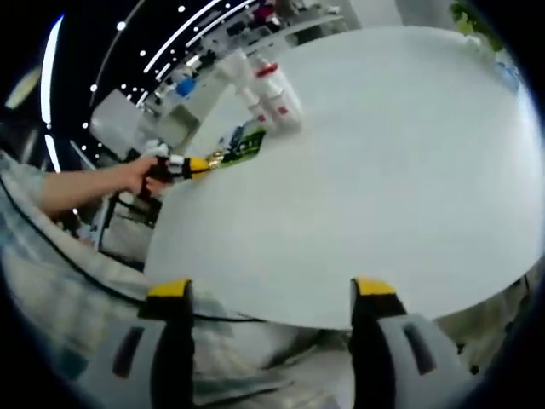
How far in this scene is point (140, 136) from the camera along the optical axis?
10.255 feet

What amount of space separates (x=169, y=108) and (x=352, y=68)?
329.8cm

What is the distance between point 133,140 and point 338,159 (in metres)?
4.542

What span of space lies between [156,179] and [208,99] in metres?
2.596

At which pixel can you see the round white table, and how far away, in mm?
(366, 170), 205 mm

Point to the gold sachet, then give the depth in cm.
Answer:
[218,157], 42.8 cm

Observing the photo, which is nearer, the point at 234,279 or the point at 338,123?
the point at 234,279

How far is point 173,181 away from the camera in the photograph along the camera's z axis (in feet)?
1.282

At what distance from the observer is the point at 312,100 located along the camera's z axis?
0.346 metres

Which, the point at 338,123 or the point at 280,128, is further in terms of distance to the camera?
the point at 280,128

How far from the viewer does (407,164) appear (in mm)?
175

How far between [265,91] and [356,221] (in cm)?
24.8

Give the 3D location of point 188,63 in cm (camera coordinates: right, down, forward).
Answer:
(-240.9, -400.4, 354.9)

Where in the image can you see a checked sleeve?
[51,281]

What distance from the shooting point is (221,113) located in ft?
2.029

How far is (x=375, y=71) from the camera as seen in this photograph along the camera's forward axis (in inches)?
11.43

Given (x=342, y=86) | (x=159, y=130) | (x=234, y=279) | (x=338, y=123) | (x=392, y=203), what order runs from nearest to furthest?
1. (x=392, y=203)
2. (x=234, y=279)
3. (x=338, y=123)
4. (x=342, y=86)
5. (x=159, y=130)

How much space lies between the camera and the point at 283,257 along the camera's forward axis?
8.32 inches

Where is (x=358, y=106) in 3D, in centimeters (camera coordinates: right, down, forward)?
(15.9, -17.6, 26.5)

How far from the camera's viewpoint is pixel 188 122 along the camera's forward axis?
123.60 inches
